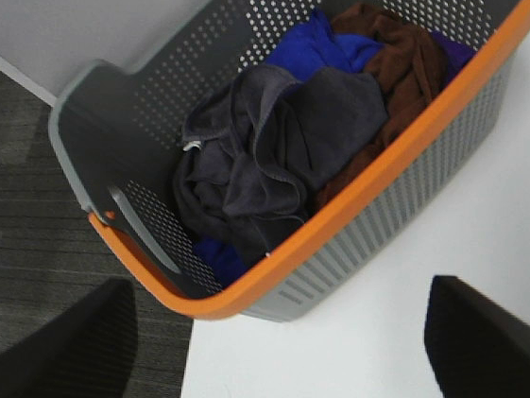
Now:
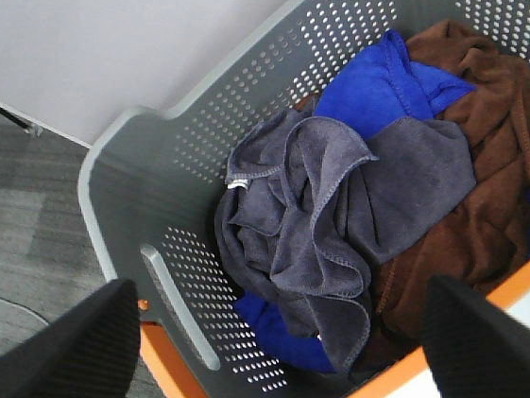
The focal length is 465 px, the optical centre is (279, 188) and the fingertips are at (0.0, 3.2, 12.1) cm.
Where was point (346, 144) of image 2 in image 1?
[278, 80]
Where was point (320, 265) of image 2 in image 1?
[263, 185]
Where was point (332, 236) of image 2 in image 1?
[273, 164]
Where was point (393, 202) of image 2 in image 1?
[322, 135]
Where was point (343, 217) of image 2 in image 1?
[282, 152]
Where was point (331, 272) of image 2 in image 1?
[272, 190]
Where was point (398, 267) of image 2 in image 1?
[330, 191]
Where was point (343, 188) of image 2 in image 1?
[280, 125]
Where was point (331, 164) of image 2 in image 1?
[267, 97]
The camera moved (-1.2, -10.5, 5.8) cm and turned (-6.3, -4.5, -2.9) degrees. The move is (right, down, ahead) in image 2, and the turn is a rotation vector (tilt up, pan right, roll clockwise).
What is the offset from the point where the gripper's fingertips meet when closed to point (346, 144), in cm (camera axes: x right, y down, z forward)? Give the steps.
In image 1: (278, 80)
Lens distortion: small
Without the rotation = (278, 80) rotated by (6.3, 4.5, 2.9) degrees = (322, 25)
Shift in y = 25 - 144 = -119 px
Pixels from centre = 25 - 188 = -163 px
Depth = (focal length * move down - pixels from centre * move ahead) / shift = (465 * (-10.5) - (-163) * 5.8) / (-119) = (-4882.5 - (-945.4)) / (-119) = -3937.1 / (-119) = 33.1 cm
Right of the camera = (x - centre x) * depth / focal length = (346 - 279) * 33.1 / 465 = 4.8 cm
Down from the camera = (y - centre y) * depth / focal length = (144 - 188) * 33.1 / 465 = -3.1 cm
Offset = (right, down, depth) - fingertips = (4.8, -3.1, 33.1) - (0.0, 3.2, 12.1) = (4.8, -6.3, 21.0) cm
If I closed now, would that point be between the fingertips? no
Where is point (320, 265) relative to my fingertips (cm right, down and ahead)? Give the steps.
In image 1: (263, 185)
Lens distortion: small
Without the rotation = (263, 185) rotated by (6.3, 4.5, 2.9) degrees = (301, 134)
Shift in y = 134 - 265 = -131 px
Pixels from centre = 134 - 188 = -54 px
Depth = (focal length * move down - pixels from centre * move ahead) / shift = (465 * (-10.5) - (-54) * 5.8) / (-131) = (-4882.5 - (-313.2)) / (-131) = -4569.3 / (-131) = 34.9 cm
Right of the camera = (x - centre x) * depth / focal length = (320 - 279) * 34.9 / 465 = 3.1 cm
Down from the camera = (y - centre y) * depth / focal length = (265 - 188) * 34.9 / 465 = 5.8 cm
Offset = (right, down, depth) - fingertips = (3.1, 5.8, 34.9) - (0.0, 3.2, 12.1) = (3.1, 2.6, 22.8) cm
If I closed now, would that point be between the fingertips? no
